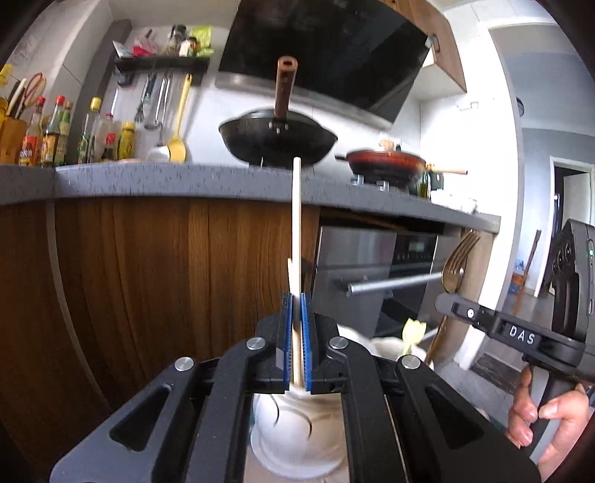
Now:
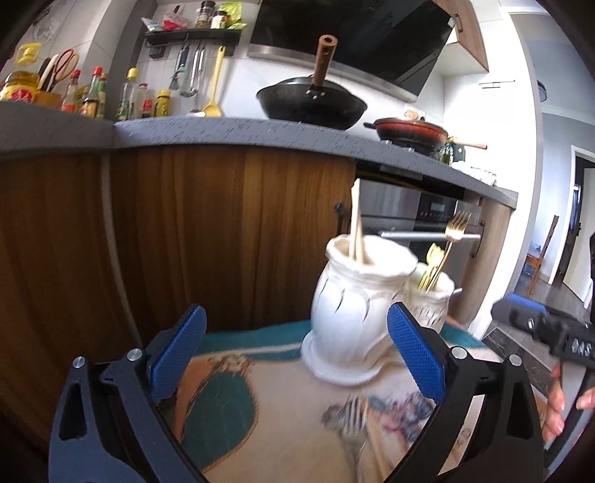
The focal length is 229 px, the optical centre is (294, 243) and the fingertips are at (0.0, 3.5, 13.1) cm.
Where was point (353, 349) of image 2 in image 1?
[300, 456]
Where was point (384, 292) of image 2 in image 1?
[327, 415]
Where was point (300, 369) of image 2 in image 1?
[252, 458]
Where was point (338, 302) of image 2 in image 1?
[276, 417]
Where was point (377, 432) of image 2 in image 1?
out of view
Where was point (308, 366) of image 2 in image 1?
[258, 459]
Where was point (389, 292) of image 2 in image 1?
[334, 414]
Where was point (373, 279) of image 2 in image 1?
[313, 403]
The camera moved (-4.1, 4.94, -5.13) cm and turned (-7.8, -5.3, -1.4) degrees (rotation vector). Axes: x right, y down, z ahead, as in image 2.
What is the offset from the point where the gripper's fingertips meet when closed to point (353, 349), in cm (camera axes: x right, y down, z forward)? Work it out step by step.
Match in image 1: (300, 456)
Lens distortion: too large to triangulate
Depth ≈ 18.8 cm
Right of the camera ≈ 5.3 cm
Down from the camera ≈ 9.6 cm
Offset = (right, down, depth) − fingertips = (5.3, 9.6, 18.8) − (0.0, 3.5, 13.1) = (5.3, 6.1, 5.7) cm
Would the fingertips close on that exact spot? no
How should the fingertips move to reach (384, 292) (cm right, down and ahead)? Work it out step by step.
Match in image 1: (327, 415)
Lens distortion: too large to triangulate
Depth ≈ 17.3 cm
Right of the camera ≈ 7.3 cm
Down from the camera ≈ 4.0 cm
Offset = (right, down, depth) − fingertips = (7.3, 4.0, 17.3) − (0.0, 3.5, 13.1) = (7.3, 0.5, 4.2) cm
Would the fingertips close on that exact spot? no
